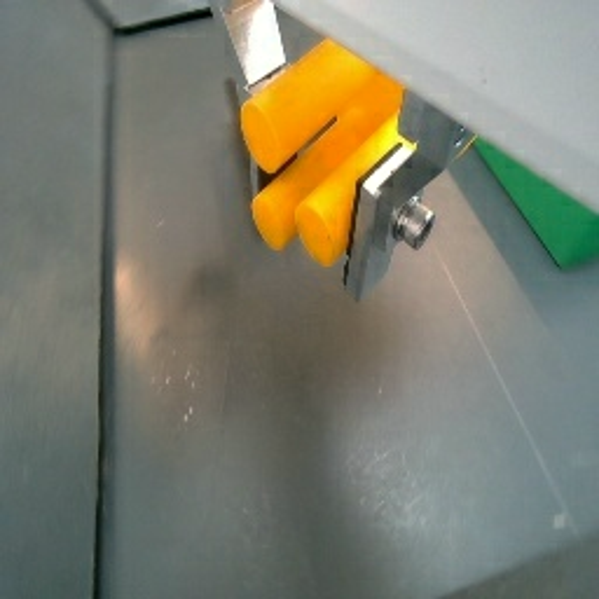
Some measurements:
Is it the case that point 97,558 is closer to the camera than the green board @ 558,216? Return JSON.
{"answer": true}

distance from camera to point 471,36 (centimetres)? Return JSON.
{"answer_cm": 6.2}

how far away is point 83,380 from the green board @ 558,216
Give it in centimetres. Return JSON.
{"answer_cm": 33.4}

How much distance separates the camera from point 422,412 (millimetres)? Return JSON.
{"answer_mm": 226}

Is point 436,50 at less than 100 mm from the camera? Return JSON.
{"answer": true}

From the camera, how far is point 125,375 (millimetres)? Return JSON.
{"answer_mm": 244}

